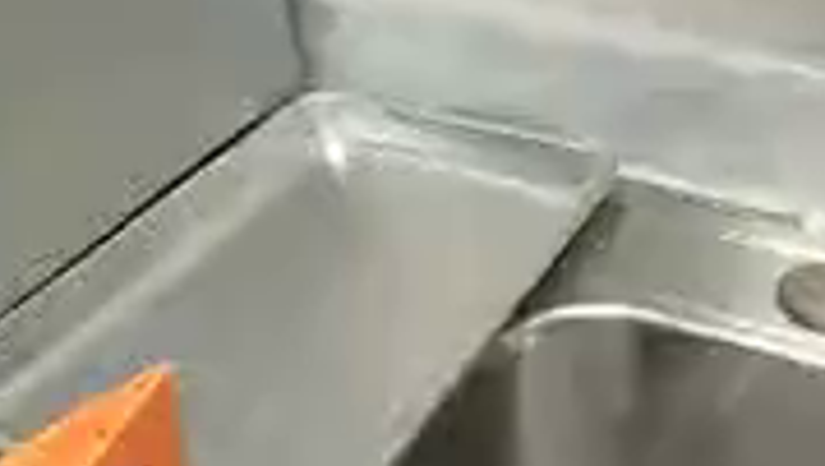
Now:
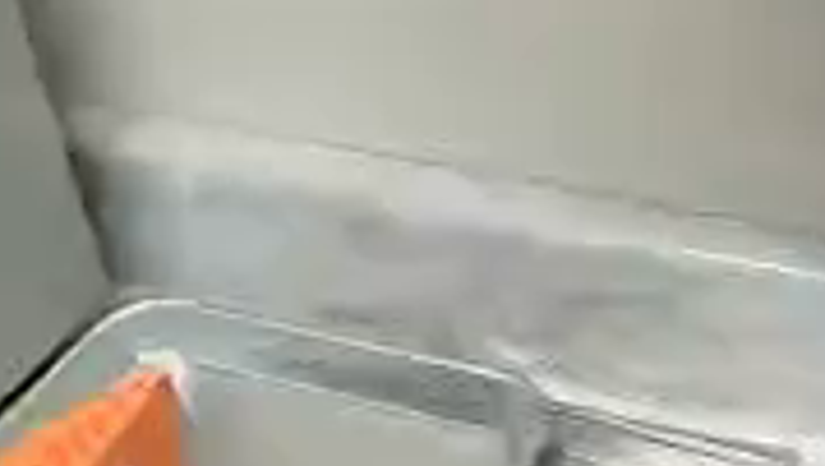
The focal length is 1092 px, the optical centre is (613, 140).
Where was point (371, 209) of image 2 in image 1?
[496, 25]
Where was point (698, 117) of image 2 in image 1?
out of view
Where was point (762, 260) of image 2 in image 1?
[782, 63]
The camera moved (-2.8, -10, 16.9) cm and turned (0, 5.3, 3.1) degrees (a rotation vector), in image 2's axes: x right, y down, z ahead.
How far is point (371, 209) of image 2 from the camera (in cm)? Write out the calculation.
Same point in image 1: (496, 25)
Lens distortion: small
Without the rotation = (496, 25) rotated by (0, -5.3, -3.1) degrees = (386, 33)
Disparity in y = 33 - 209 = -176 px
Pixels from centre = 33 - 140 = -107 px
Depth = (focal length * move down - pixels from centre * move ahead) / disparity = (1092 * (-10) - (-107) * 16.9) / (-176) = (-10920 - (-1808.3)) / (-176) = -9111.7 / (-176) = 51.8 cm
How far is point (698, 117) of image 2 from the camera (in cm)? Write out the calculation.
Same point in image 1: out of view, so can't triangulate
Estimated depth ~ 46.0 cm
